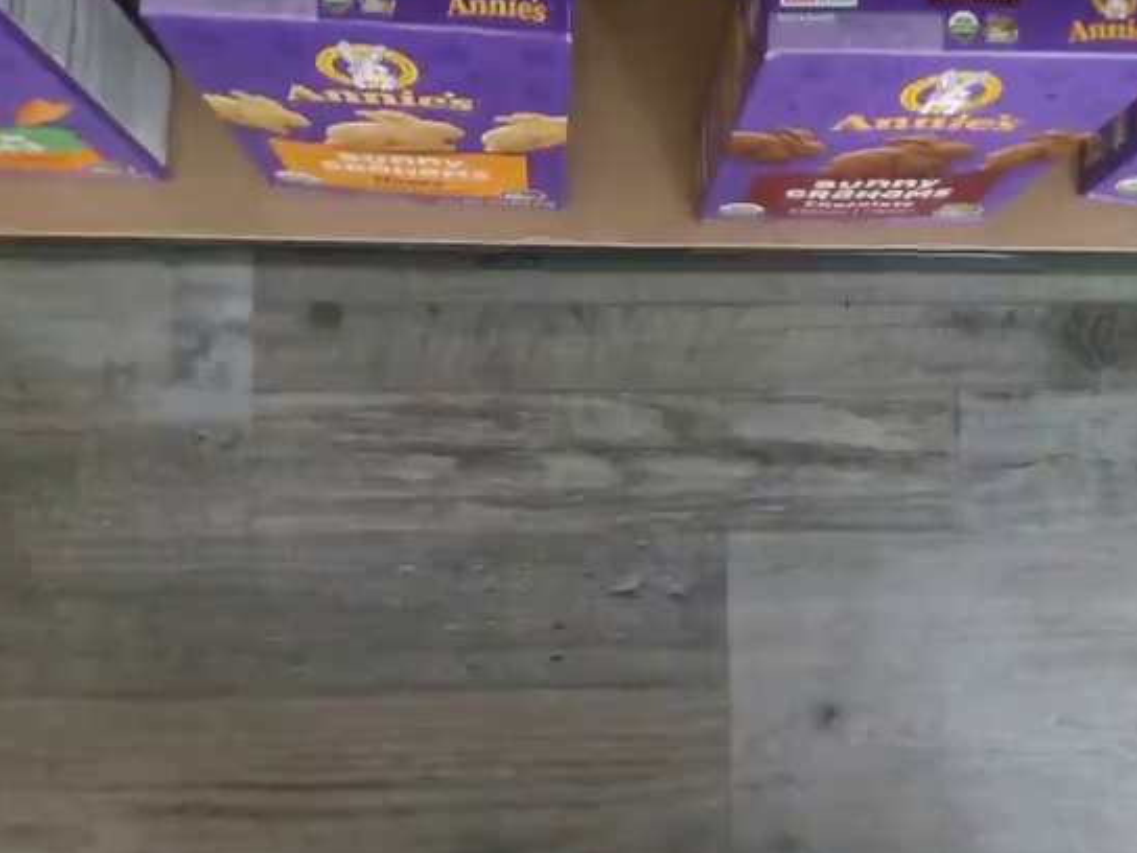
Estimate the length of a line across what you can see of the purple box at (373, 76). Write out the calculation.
True span ≈ 13.4 cm
Edge pixels: (191, 76), (571, 76)
Span in pixels = 571 - 191 = 380 px
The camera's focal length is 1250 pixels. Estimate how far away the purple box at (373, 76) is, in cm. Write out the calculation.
Depth = focal length · true span / span in pixels = 1250 · 13.4 / 380 = 44.1 cm
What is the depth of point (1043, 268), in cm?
67.6
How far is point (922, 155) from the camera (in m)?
0.498
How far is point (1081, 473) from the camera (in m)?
0.668
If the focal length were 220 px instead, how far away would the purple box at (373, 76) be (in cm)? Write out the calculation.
Depth = focal length · true span / span in pixels = 220 · 13.4 / 380 = 7.8 cm
